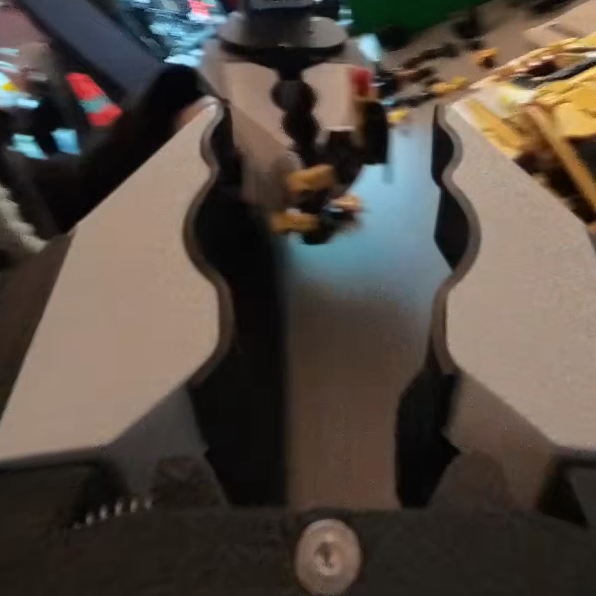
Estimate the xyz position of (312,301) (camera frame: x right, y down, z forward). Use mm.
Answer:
(9, -2, 328)

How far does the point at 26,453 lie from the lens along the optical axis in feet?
0.23

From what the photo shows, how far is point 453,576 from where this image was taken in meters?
0.05

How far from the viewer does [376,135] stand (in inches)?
9.98

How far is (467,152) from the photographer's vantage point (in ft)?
0.35

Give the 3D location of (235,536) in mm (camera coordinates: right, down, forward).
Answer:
(-5, 20, 58)

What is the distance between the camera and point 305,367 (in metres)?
0.29

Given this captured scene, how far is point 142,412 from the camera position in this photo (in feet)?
0.23

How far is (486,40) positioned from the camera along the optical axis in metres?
0.50

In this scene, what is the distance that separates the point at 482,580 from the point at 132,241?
67 mm

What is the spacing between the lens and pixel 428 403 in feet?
0.76

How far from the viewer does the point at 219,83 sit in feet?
0.84

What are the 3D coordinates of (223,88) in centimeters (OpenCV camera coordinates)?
(-3.5, -9.9, 25.1)
